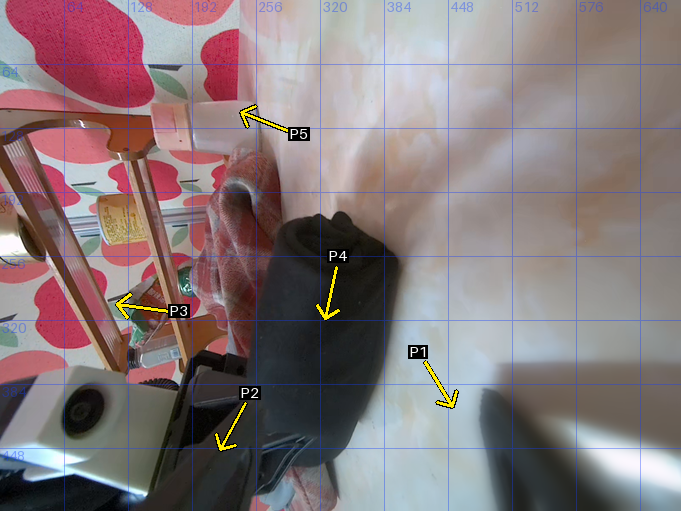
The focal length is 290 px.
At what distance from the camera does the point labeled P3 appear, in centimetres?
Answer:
81.7
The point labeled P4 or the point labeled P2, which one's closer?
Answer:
point labeled P2
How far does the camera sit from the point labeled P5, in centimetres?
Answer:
36.2
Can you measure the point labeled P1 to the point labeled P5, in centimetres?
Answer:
37.2
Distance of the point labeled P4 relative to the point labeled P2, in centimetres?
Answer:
5.9
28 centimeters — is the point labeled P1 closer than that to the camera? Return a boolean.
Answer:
True
